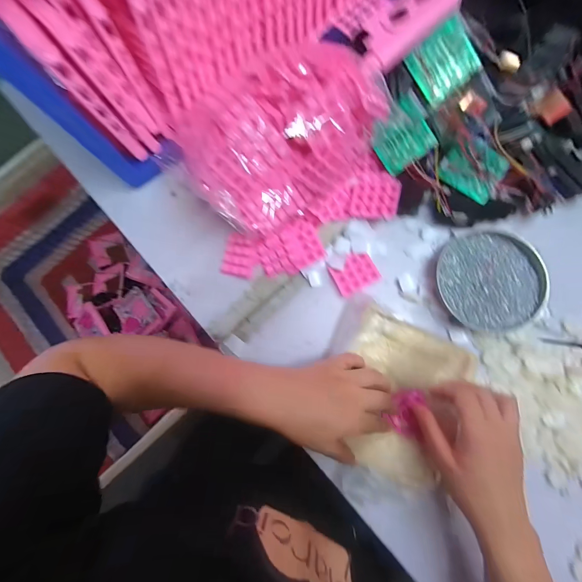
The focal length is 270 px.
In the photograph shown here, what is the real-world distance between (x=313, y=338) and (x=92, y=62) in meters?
0.39

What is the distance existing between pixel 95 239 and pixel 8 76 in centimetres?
98.2

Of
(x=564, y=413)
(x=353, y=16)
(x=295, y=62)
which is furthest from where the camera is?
(x=353, y=16)

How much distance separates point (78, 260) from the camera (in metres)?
1.08

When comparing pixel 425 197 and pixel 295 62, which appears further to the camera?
pixel 425 197

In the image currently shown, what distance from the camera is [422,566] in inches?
12.77

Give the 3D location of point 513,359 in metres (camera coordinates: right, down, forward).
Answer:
(0.290, 0.090, 0.351)

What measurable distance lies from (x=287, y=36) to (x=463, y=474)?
1.894ft

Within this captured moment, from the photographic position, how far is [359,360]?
1.046ft

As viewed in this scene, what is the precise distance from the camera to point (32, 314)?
922mm

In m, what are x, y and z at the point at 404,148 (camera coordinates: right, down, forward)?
(0.153, -0.191, 0.361)

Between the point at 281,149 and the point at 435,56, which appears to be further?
the point at 435,56

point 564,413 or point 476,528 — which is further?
point 564,413

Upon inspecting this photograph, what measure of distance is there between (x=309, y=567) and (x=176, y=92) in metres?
0.51

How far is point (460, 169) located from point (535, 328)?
232 mm

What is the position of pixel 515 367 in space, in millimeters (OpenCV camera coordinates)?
(291, 99, 348)

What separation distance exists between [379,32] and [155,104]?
1.015ft

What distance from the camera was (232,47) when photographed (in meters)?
0.35

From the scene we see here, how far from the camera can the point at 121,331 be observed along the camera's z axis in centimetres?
98.1

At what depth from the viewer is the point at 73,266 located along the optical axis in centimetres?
107.6

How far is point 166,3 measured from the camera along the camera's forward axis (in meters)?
0.27

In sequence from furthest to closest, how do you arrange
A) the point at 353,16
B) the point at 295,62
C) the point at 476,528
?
the point at 353,16, the point at 295,62, the point at 476,528

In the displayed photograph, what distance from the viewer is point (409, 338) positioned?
0.34 m
